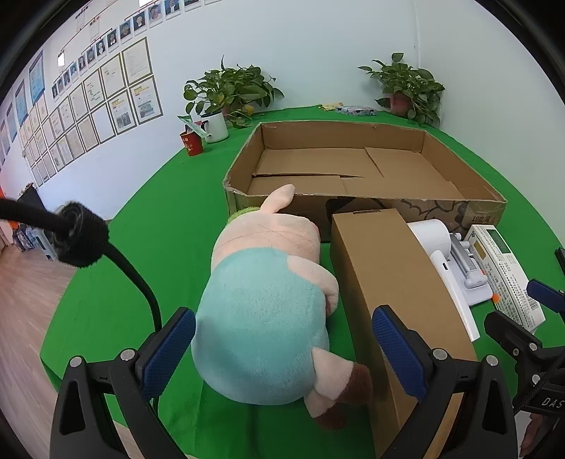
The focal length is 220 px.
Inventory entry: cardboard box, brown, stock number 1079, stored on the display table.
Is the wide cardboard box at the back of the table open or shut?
The wide cardboard box is open at the top.

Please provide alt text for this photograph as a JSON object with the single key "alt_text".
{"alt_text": "A plush toy and cardboard boxes on a green-covered table, with potted plants behind them and framed documents on the wall."}

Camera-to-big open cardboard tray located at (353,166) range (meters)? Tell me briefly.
I'd say 0.424 m.

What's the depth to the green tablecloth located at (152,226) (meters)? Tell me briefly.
It's 0.361 m away.

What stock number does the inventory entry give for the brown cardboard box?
Stock number 1079.

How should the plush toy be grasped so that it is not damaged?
It should be gripped gently around its soft body, without pulling on its limbs.

